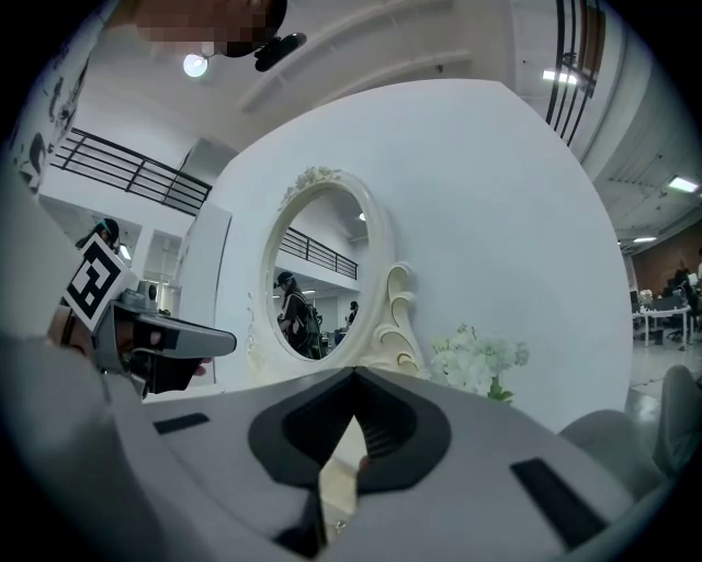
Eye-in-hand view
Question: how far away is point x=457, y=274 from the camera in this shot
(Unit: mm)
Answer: about 309 millimeters

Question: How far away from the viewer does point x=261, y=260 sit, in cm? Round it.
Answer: about 61 centimeters

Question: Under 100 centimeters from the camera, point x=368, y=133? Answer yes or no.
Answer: yes

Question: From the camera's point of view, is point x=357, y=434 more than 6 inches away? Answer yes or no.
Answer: yes

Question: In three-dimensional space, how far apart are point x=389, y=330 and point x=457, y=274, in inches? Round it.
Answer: about 7 inches

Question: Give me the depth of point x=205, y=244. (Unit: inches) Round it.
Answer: about 39 inches

